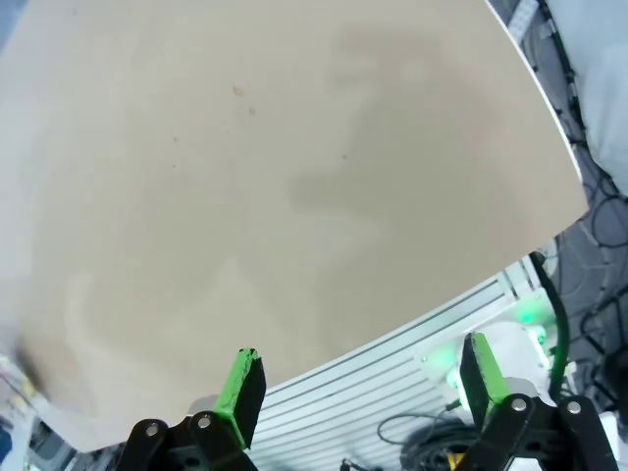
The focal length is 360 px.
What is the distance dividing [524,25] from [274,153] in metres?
0.845

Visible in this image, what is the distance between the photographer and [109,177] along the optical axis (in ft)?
1.039

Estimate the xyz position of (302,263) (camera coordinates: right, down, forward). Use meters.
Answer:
(-0.012, 0.021, 0.358)

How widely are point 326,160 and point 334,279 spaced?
0.125 meters

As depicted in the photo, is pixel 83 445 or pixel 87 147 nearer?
pixel 87 147

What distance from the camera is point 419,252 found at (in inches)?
13.79

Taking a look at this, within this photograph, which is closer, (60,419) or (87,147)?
(87,147)

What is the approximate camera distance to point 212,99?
28.5 centimetres

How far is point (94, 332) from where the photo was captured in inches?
16.49

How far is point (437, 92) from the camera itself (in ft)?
0.912

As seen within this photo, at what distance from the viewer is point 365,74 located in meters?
0.273

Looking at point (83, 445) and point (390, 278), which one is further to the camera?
point (83, 445)

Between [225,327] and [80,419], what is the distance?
47.0 centimetres

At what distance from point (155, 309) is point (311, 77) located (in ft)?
1.028

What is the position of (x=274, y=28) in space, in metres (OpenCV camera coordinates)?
(-0.033, -0.178, 0.256)

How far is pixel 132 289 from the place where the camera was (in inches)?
14.99

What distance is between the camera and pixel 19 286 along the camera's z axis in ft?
1.282

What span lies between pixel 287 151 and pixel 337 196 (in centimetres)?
6.2

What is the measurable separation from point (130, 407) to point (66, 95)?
1.590ft

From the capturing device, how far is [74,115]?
11.23 inches

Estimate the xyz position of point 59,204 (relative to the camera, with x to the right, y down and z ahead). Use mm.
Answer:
(-293, -44, 331)
